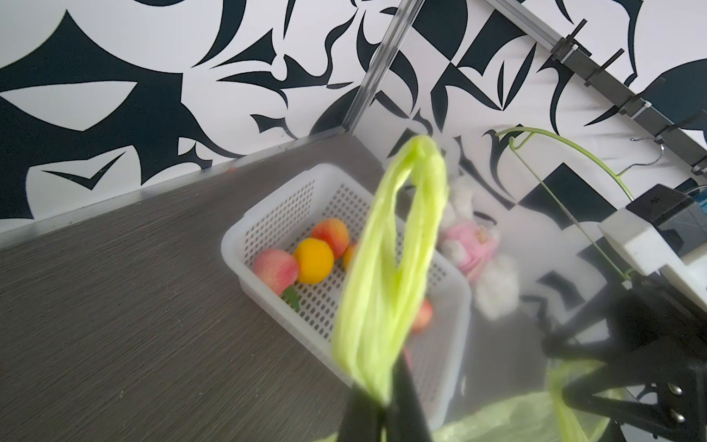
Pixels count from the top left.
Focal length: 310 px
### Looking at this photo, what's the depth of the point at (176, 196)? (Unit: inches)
20.8 inches

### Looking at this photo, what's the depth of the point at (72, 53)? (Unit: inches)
13.1 inches

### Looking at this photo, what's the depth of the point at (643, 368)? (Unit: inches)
7.4 inches

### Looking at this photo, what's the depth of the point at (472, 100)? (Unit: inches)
27.4 inches

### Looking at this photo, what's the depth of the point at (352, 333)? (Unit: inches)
3.1 inches

